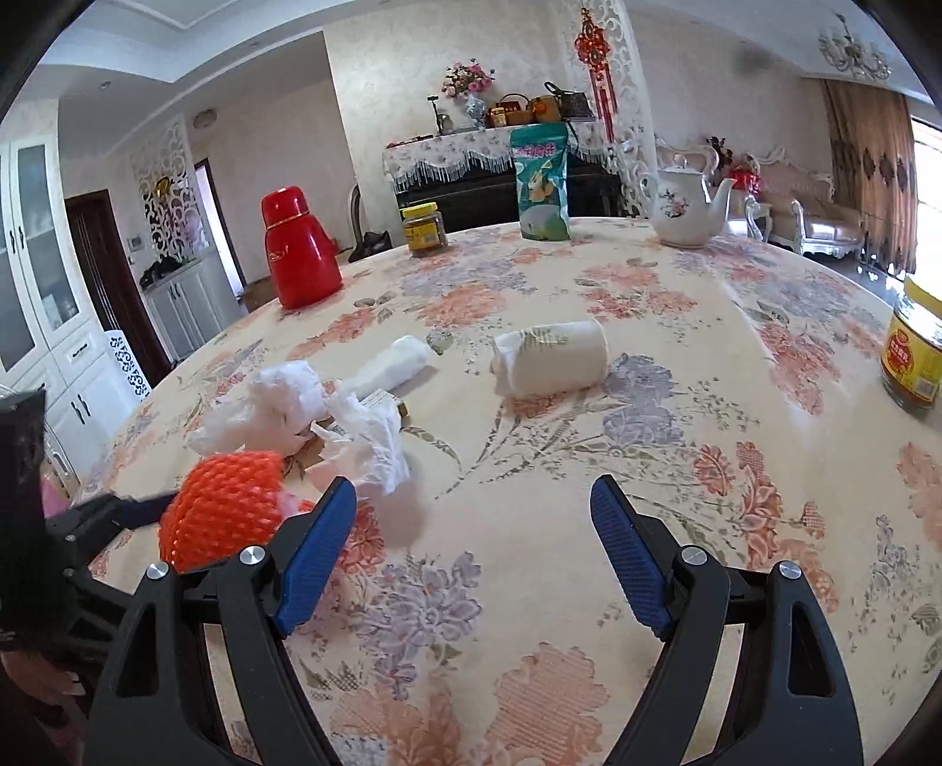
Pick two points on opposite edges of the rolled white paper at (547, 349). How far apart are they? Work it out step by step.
Physical size ~ 5.2 cm
Opposite edges: (543, 324), (556, 394)
Size in the image = sqrt((556 - 543)**2 + (394 - 324)**2) = 71 px
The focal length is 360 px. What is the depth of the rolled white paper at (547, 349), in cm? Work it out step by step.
Depth = focal length * physical size / size in the image = 360 * 5.2 / 71 = 26.4 cm
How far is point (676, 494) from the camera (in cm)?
17.3
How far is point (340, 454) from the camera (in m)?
0.194
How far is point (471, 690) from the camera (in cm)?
11.3
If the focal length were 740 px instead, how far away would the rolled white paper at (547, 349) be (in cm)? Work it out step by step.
Depth = focal length * physical size / size in the image = 740 * 5.2 / 71 = 54.2 cm
